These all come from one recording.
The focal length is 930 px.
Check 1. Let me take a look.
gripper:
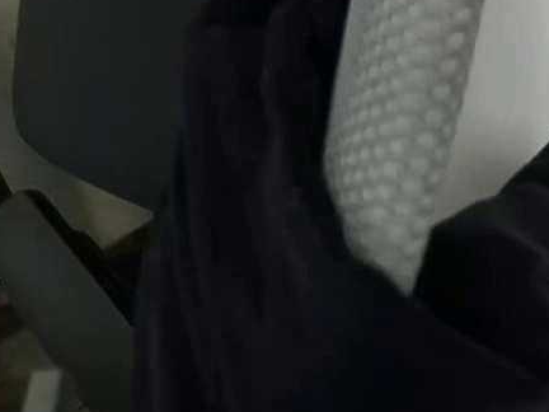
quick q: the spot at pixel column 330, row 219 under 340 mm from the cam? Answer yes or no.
yes

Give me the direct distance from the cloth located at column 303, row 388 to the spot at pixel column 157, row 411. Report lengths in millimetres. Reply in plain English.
The Euclidean distance from the cloth located at column 303, row 388 to the spot at pixel column 157, row 411 measures 58 mm.

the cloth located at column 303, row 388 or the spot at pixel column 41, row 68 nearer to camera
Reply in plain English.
Of the cloth located at column 303, row 388 and the spot at pixel column 41, row 68, the lower depth value goes to the cloth located at column 303, row 388.

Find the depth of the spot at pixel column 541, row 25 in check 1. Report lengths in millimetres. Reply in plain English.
The image puts the spot at pixel column 541, row 25 in check 1 at a depth of 470 mm.

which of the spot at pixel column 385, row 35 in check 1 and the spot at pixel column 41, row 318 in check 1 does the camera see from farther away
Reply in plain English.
Of the spot at pixel column 385, row 35 in check 1 and the spot at pixel column 41, row 318 in check 1, the one with the larger depth is the spot at pixel column 41, row 318 in check 1.

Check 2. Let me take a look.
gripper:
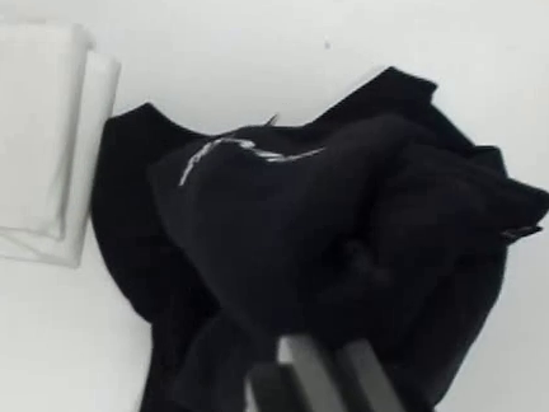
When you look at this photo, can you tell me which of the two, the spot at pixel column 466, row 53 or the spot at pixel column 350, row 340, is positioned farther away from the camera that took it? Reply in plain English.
Looking at the spot at pixel column 466, row 53 and the spot at pixel column 350, row 340, the one further back is the spot at pixel column 466, row 53.

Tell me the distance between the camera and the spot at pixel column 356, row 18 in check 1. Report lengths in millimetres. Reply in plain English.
The range from the camera to the spot at pixel column 356, row 18 in check 1 is 186 mm.

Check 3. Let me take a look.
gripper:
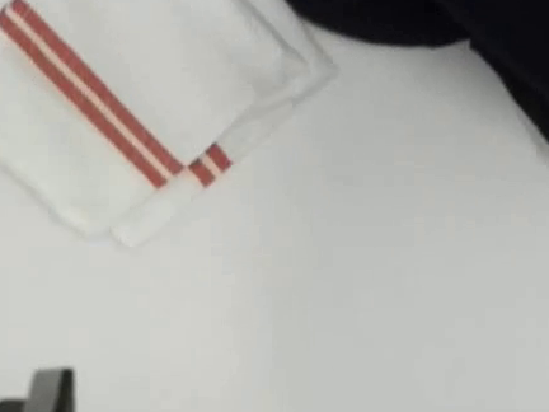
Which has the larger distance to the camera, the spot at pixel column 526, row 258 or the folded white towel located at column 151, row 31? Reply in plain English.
Of the spot at pixel column 526, row 258 and the folded white towel located at column 151, row 31, the one sitting further away is the spot at pixel column 526, row 258.

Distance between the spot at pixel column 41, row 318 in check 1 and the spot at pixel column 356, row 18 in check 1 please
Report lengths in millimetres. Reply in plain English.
Going straight from the spot at pixel column 41, row 318 in check 1 to the spot at pixel column 356, row 18 in check 1 covers 618 mm.

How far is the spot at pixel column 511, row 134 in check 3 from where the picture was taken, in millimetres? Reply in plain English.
The spot at pixel column 511, row 134 in check 3 is at a depth of 566 mm.

